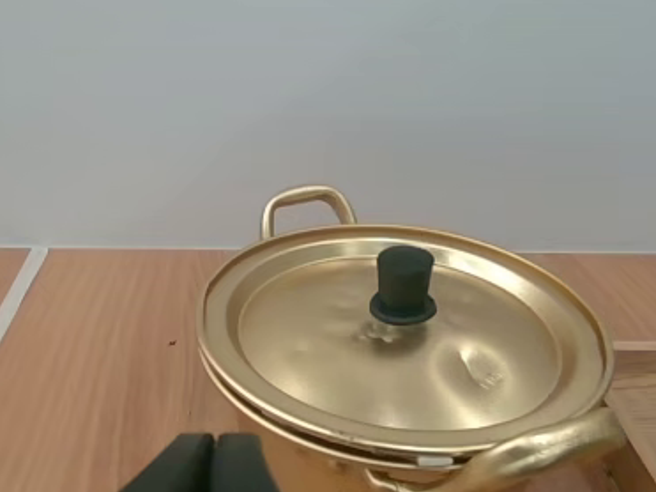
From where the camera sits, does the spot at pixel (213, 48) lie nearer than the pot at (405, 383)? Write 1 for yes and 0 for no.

0

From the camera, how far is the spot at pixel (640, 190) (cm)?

The spot at pixel (640, 190) sits about 50.0 centimeters away.

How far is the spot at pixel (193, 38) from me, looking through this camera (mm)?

The depth is 426 millimeters.

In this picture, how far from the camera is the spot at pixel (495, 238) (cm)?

Roughly 50.8 centimeters from the viewpoint.

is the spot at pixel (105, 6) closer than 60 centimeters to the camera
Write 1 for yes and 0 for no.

1

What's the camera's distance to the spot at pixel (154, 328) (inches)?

Looks like 15.8 inches.

